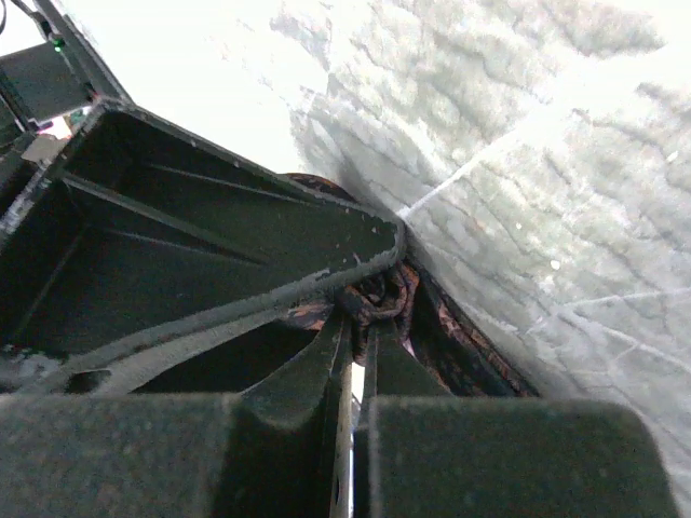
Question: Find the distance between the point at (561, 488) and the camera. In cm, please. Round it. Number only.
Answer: 3

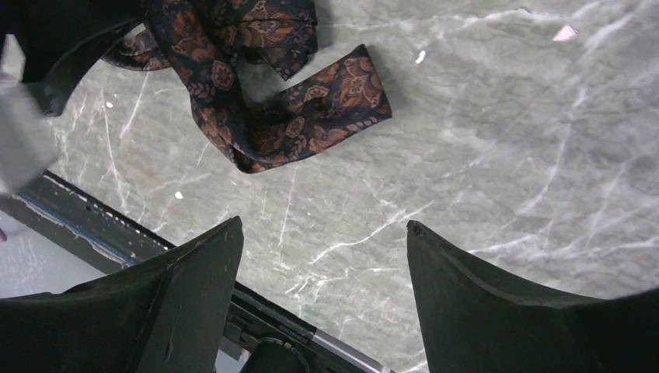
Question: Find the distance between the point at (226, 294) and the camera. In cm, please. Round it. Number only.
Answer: 13

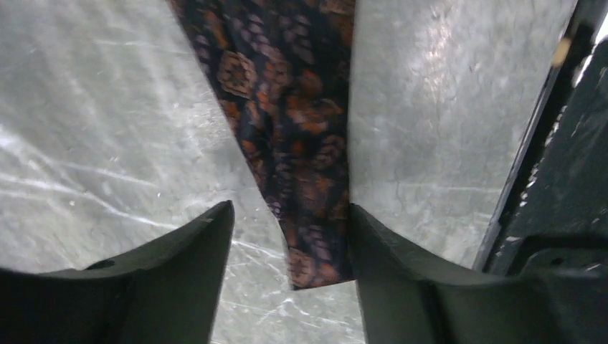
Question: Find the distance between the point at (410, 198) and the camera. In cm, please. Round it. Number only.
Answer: 17

